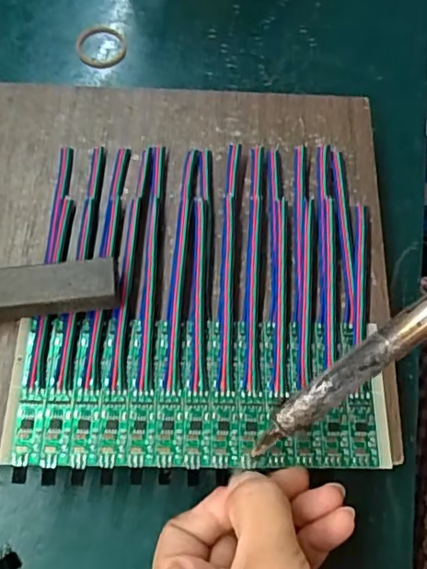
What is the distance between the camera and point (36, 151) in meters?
0.294

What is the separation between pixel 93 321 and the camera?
0.254 metres

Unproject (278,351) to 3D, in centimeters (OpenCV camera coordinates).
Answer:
(3.0, 3.1, 25.3)

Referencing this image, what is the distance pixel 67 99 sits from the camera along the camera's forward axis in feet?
1.009

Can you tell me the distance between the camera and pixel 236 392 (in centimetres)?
24.5

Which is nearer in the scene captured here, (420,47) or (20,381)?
(20,381)

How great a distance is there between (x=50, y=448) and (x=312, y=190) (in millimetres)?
178

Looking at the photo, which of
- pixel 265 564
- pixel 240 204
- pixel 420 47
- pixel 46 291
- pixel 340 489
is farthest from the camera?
pixel 420 47

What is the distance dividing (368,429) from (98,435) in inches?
4.61

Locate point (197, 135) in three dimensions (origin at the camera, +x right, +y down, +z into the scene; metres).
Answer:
(-0.009, -0.081, 0.300)

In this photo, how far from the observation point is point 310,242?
27.6 cm

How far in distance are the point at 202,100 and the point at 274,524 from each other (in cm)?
22.2

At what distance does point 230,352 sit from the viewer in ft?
0.827

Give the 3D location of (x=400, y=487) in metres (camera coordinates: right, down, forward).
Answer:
(0.089, 0.096, 0.257)

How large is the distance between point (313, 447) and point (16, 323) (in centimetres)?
14.6

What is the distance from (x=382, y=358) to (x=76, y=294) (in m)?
0.131

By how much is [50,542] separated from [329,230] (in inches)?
7.78

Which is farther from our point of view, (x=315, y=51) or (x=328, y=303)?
(x=315, y=51)

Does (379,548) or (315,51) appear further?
(315,51)

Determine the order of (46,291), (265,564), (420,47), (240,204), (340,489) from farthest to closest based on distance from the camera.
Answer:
1. (420,47)
2. (240,204)
3. (46,291)
4. (340,489)
5. (265,564)

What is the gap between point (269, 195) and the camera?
28.2 cm

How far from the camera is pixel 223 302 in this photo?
262 mm

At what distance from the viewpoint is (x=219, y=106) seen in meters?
0.307
